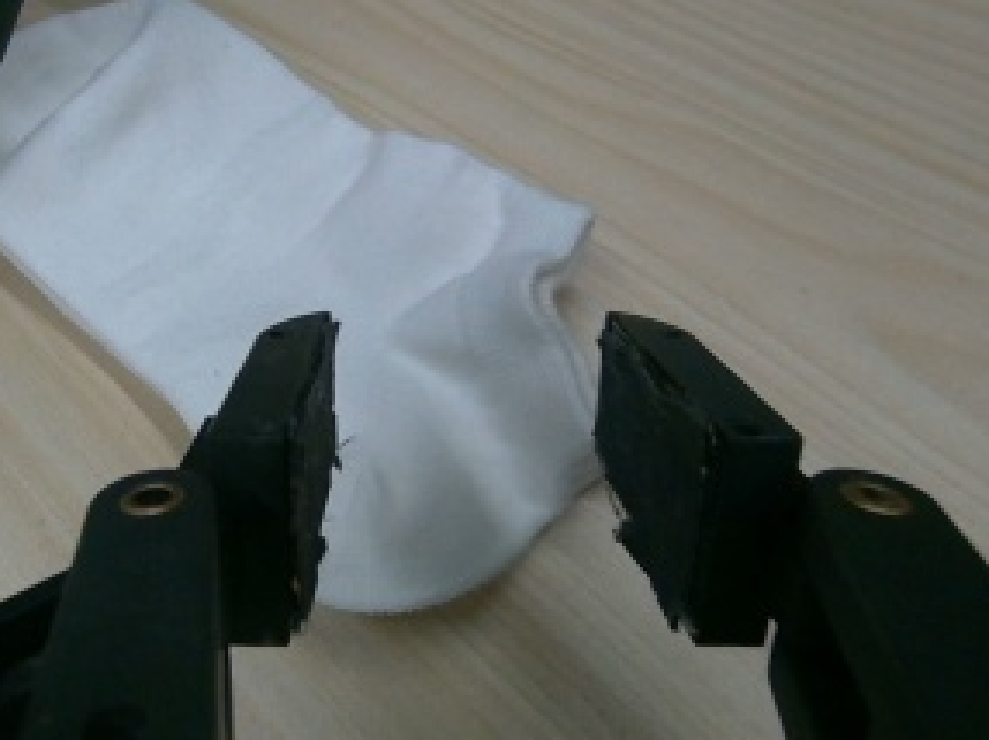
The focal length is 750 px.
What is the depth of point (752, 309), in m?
0.160
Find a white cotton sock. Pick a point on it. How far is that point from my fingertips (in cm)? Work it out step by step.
Where the fingertips would meet: pixel (462, 368), depth ≈ 11.2 cm
White cotton sock: pixel (181, 191), depth ≈ 17.8 cm
Forward = object depth - fingertip depth = 17.8 - 11.2 = 6.6 cm
Right of the fingertips ≈ -6.1 cm
Down from the fingertips ≈ -3.8 cm
Straight-line distance = √(forward² + right² + down²) = √(6.6² + (-6.1)² + (-3.8)²) = 9.8 cm
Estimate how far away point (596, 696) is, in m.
0.124
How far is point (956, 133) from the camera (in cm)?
18.2
